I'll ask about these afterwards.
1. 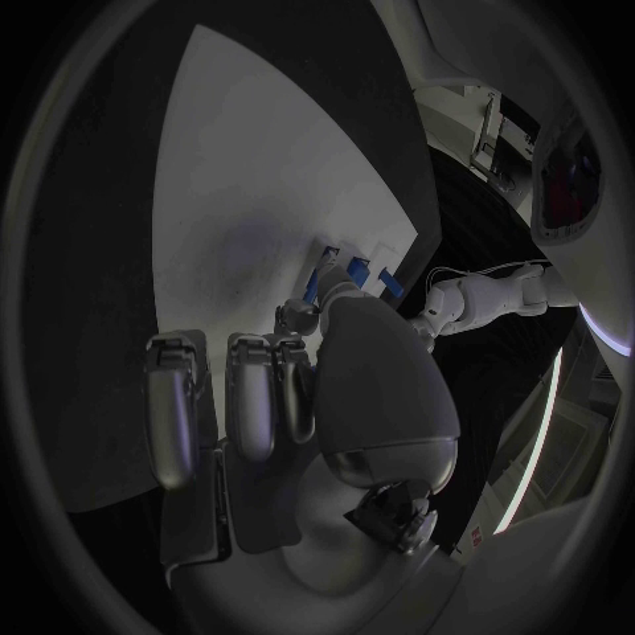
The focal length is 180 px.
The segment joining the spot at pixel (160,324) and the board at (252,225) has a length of 8.1 centimetres.
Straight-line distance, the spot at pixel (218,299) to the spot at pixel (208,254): 3.1 centimetres.
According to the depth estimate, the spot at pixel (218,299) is 11.7 centimetres from the camera.
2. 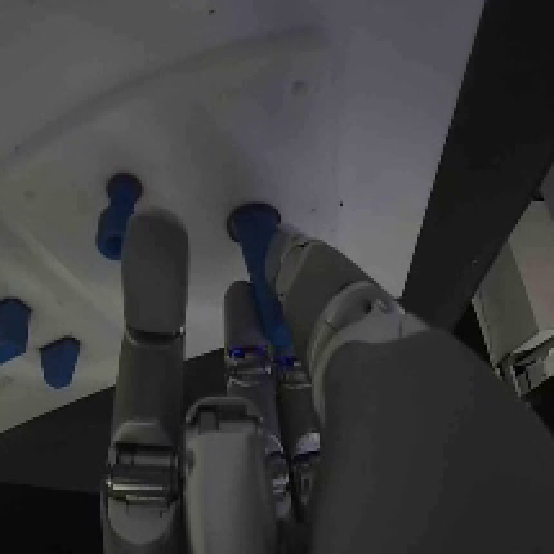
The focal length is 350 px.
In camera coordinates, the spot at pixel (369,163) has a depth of 14.0 centimetres.
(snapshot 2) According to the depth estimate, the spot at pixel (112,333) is 18.5 centimetres from the camera.
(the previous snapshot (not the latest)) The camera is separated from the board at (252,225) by 10.3 centimetres.
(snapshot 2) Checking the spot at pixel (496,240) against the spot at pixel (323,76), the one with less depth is the spot at pixel (323,76).
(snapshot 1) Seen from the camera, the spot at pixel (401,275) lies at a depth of 42.4 centimetres.
